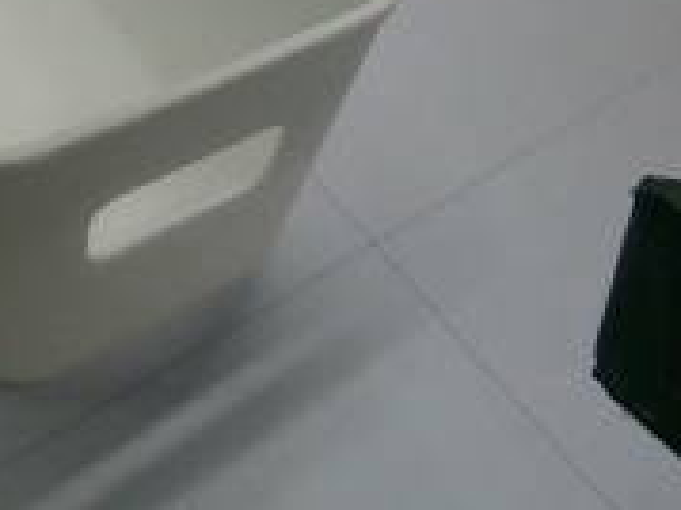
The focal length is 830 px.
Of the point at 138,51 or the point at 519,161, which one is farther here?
the point at 519,161

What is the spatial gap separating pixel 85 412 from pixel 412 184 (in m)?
0.114

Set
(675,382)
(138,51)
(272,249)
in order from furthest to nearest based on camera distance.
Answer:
(138,51) → (272,249) → (675,382)

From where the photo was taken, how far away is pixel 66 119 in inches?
8.82

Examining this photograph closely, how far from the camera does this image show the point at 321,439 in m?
0.195

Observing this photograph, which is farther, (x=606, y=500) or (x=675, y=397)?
(x=606, y=500)

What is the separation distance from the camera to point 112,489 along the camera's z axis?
17.5 cm

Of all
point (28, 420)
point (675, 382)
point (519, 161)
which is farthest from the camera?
point (519, 161)

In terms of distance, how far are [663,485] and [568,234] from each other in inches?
2.79

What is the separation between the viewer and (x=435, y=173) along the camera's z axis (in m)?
0.249

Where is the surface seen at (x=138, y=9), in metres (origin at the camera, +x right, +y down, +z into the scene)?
(-0.056, -0.069, 0.226)

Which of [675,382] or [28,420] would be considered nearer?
[675,382]

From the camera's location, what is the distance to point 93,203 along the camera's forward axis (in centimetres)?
12.5

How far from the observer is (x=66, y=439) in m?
0.178

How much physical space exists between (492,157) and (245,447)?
0.388 feet

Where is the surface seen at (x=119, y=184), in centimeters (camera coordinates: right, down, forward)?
(-3.4, -1.1, 12.5)

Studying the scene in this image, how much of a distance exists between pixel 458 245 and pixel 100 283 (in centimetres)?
11.4

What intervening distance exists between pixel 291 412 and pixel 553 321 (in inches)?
3.02

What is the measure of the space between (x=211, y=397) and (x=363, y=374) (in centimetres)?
3.8

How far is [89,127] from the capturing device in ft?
0.358

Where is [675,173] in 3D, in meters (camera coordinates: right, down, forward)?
(0.096, -0.024, 0.271)

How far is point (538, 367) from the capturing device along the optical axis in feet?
0.729

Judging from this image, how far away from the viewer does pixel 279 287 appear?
0.214 m
